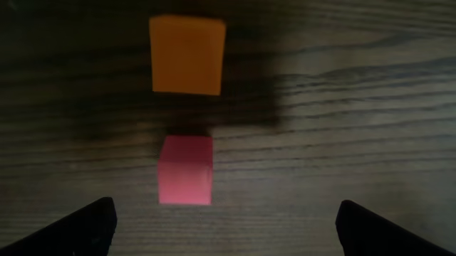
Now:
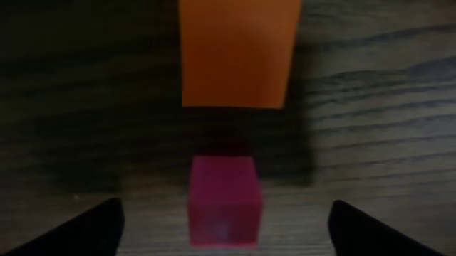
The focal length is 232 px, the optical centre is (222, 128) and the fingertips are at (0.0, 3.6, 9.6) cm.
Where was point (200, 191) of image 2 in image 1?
[167, 157]
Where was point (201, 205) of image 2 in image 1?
[167, 166]
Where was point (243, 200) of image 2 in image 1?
[198, 163]
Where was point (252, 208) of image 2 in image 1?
[205, 169]
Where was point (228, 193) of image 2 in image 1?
[188, 159]
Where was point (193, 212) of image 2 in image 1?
[161, 171]
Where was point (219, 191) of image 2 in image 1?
[181, 158]
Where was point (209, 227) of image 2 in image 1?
[174, 184]
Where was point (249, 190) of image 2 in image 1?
[204, 157]
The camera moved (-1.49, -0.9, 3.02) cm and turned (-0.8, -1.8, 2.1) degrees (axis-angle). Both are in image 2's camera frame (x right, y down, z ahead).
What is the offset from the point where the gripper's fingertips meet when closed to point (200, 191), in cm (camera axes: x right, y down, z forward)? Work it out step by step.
Same point in image 1: (167, 157)
Lens distortion: small
With the camera's turn undone = (167, 157) rotated by (0.8, 1.8, -2.1) degrees = (176, 155)
Disparity in y = 155 - 191 = -36 px
Pixels from centre = 155 - 128 = 27 px
Depth = (focal length * move down - pixels from centre * move ahead) / disparity = (232 * (-0.9) - 27 * 3.02) / (-36) = (-208.8 - 81.54) / (-36) = -290.34 / (-36) = 8.1 cm
Right of the camera = (x - centre x) * depth / focal length = (200 - 222) * 8.1 / 232 = -0.8 cm
Down from the camera = (y - centre y) * depth / focal length = (191 - 128) * 8.1 / 232 = 2.2 cm
From the fingertips = (right, down, depth) - fingertips = (-0.8, 2.2, 8.1) - (0.0, 3.6, 9.6) = (-0.8, -1.4, -1.5) cm
Between the fingers? no
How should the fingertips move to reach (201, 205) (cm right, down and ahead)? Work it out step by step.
Same point in image 1: (167, 166)
Lens distortion: small
With the camera's turn undone = (167, 166) rotated by (0.8, 1.8, -2.1) degrees = (176, 164)
Disparity in y = 164 - 205 = -41 px
Pixels from centre = 164 - 128 = 36 px
Depth = (focal length * move down - pixels from centre * move ahead) / disparity = (232 * (-0.9) - 36 * 3.02) / (-41) = (-208.8 - 108.72) / (-41) = -317.52 / (-41) = 7.7 cm
Right of the camera = (x - centre x) * depth / focal length = (201 - 222) * 7.7 / 232 = -0.7 cm
Down from the camera = (y - centre y) * depth / focal length = (205 - 128) * 7.7 / 232 = 2.6 cm
From the fingertips = (right, down, depth) - fingertips = (-0.7, 2.6, 7.7) - (0.0, 3.6, 9.6) = (-0.7, -1.0, -1.9) cm
Between the fingers? maybe
